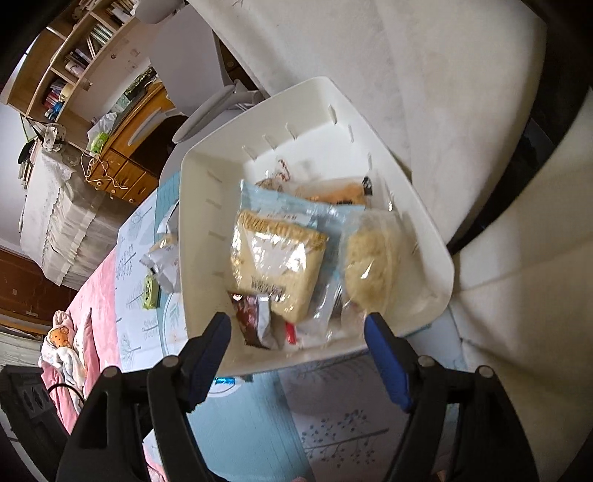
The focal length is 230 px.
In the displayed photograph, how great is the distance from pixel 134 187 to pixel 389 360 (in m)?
1.64

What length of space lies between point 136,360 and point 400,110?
23.33 inches

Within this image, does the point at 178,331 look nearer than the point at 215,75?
Yes

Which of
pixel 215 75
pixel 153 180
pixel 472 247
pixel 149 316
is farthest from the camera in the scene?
pixel 153 180

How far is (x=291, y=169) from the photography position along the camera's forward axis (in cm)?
31.7

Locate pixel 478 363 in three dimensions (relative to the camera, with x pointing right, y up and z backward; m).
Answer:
(0.155, -0.093, -0.132)

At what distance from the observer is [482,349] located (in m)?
0.13

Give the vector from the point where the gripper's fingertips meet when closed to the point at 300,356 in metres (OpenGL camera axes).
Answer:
(0.001, -0.042, -0.035)

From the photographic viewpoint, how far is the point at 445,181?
3.56 inches

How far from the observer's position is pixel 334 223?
20.7 cm

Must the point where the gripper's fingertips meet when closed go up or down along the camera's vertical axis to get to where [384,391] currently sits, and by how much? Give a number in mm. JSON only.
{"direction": "down", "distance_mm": 110}

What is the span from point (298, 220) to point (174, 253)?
0.16m

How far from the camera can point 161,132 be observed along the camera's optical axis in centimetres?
130.6

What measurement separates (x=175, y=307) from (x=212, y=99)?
52.4 centimetres

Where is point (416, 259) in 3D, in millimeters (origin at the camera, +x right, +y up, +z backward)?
(124, -5, -214)

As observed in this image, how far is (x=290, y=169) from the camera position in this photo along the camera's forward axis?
317 mm

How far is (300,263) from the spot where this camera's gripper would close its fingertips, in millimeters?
93

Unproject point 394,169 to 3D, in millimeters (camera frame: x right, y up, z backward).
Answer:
(85, 74, -177)

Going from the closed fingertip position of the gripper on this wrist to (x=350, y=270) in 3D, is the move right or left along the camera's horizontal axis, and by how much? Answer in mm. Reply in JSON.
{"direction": "right", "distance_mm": 43}

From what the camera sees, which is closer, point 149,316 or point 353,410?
point 353,410

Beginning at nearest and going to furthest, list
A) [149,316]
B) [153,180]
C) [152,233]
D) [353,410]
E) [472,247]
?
[472,247]
[353,410]
[149,316]
[152,233]
[153,180]

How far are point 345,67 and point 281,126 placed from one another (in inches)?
7.43

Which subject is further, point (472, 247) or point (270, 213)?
point (270, 213)

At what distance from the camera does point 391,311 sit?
0.21 m

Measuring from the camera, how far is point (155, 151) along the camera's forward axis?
1231 mm

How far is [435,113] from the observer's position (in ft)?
0.21

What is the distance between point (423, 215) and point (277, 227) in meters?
0.14
